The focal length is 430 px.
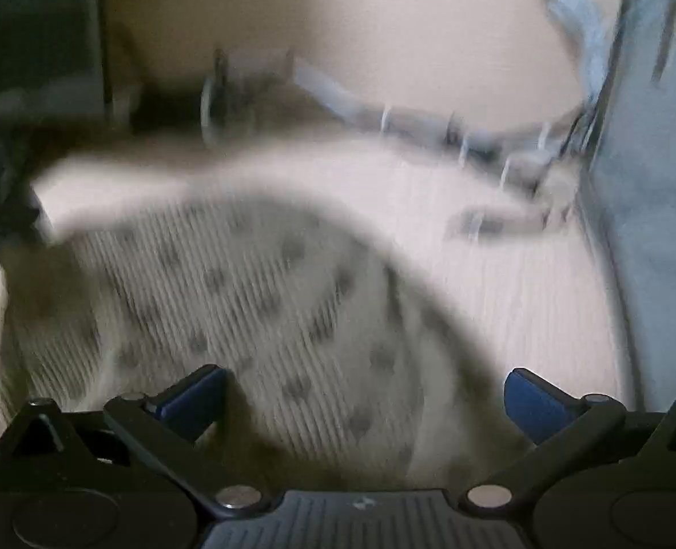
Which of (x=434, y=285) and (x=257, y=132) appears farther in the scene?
(x=257, y=132)

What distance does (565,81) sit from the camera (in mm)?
261

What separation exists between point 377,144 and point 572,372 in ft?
0.806

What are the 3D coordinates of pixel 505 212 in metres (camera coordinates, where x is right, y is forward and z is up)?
(0.119, 0.287, 0.044)

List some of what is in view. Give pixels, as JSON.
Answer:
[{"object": "spotted garment", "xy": [257, 307]}]

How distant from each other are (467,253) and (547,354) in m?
0.085

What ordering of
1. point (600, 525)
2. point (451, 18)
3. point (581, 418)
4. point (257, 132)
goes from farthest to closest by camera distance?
point (257, 132) → point (451, 18) → point (581, 418) → point (600, 525)

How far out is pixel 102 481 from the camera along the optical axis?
56 mm

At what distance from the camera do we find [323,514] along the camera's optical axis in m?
0.054

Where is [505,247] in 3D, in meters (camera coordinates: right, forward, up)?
(0.110, 0.267, 0.018)

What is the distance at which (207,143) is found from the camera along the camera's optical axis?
38.3 centimetres

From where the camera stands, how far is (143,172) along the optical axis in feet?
1.167

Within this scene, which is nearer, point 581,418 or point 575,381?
point 581,418

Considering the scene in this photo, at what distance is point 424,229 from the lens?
0.928 feet

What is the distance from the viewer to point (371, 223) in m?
0.288

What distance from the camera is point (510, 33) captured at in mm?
258

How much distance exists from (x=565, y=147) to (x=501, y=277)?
0.430ft

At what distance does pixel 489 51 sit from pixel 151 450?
32.0 cm
